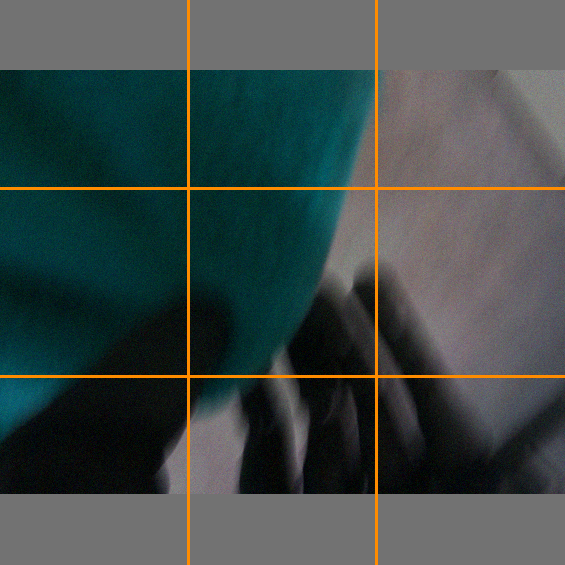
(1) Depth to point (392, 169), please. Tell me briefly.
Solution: 26 in from the camera.
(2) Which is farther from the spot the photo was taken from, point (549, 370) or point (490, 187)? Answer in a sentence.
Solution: Point (549, 370) is the farther one.
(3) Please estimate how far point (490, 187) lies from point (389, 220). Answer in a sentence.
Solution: They're about 9 in apart.
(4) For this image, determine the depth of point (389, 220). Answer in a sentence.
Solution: It's about 28 in away.
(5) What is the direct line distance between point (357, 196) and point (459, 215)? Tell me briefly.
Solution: roughly 9 in
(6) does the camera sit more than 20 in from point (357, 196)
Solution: Yes
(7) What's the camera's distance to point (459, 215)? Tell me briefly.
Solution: Somewhere near 29 in.
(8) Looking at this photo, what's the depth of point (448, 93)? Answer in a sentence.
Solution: The depth is 25 in.
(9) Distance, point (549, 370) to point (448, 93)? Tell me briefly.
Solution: About 31 in, straight-line.
